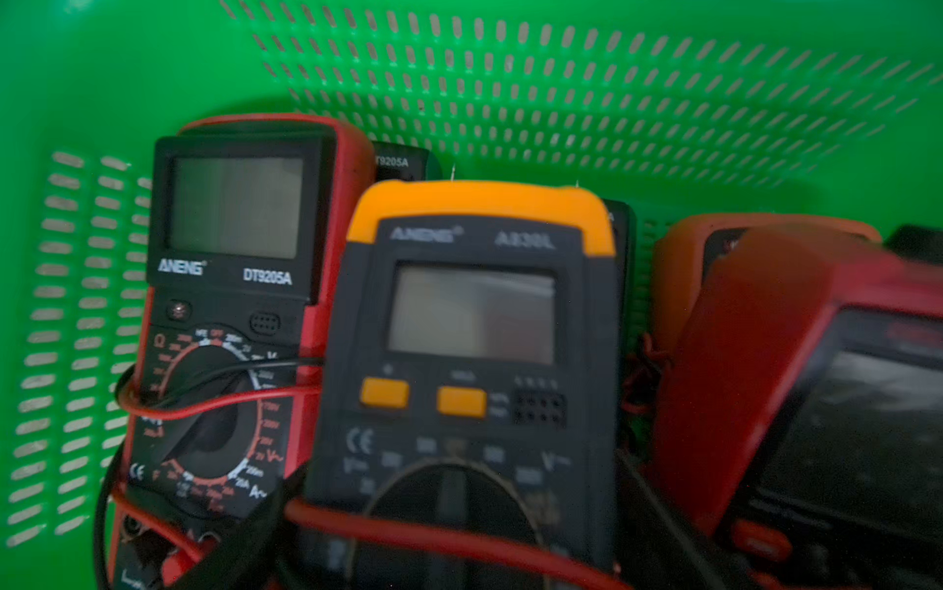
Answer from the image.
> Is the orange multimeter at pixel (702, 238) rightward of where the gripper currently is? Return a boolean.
true
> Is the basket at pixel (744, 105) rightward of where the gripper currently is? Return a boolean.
true
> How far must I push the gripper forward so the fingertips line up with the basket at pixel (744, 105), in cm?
7.8 cm
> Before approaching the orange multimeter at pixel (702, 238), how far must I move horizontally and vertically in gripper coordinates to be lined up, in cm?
9.8 cm to the right / 4.5 cm up
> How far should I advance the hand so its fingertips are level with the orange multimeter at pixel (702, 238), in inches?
2.8 in
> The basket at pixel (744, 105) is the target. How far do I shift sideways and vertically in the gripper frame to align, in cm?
10.4 cm to the right / 9.1 cm up
